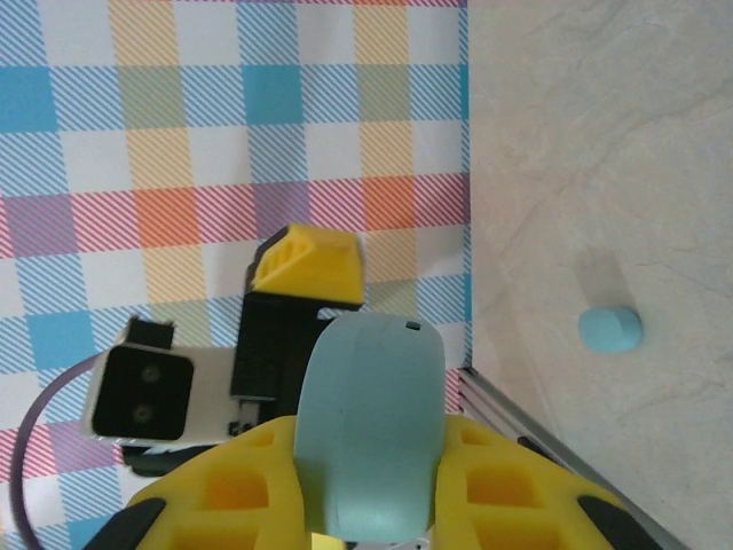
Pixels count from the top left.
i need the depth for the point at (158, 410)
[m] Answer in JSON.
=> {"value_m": 0.207}
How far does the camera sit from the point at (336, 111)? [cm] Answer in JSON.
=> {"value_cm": 70.8}
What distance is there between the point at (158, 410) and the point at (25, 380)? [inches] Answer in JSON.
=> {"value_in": 25.3}
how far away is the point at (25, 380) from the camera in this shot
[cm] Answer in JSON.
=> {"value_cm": 68.3}
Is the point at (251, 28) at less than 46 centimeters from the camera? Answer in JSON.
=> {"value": false}
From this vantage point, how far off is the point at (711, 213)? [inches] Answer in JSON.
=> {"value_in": 12.8}
